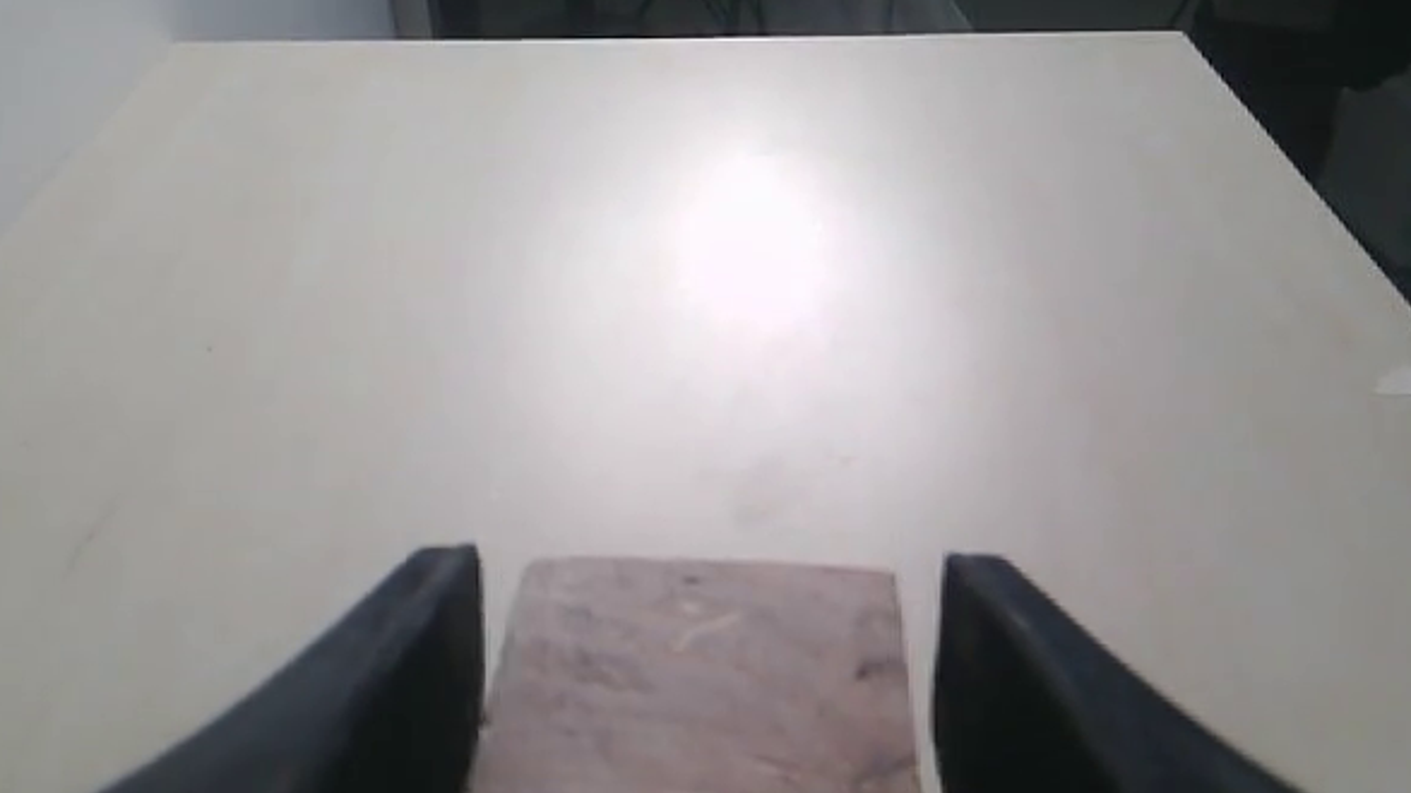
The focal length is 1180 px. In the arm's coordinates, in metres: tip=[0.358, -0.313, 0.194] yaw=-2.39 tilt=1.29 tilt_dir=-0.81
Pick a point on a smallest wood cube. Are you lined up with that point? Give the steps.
Smallest wood cube: at (705, 748)
Going straight down, the gripper lands at: (725, 637)
Error right in the image: about -0.002 m
Error up in the image: about -0.018 m
Image right, in the arm's axes = (cos(yaw), sin(yaw)) = (cos(-2.39), sin(-2.39)) = (-0.731, -0.683)
Image up, in the arm's axes = (-sin(yaw), cos(yaw)) = (0.683, -0.731)
Move = error right * image right + error up * image up = -0.002 * (-0.731, -0.683) + (-0.018) * (0.683, -0.731) = (-0.011, 0.015) m
New position = tip + move = (0.358, -0.313) + (-0.011, 0.015) = (0.347, -0.298) m
Length of the move = sqrt((-0.011)^2 + 0.015^2) = 0.019 m
Lined up (within 0.02 m)? 0.019 < 0.02, so yes
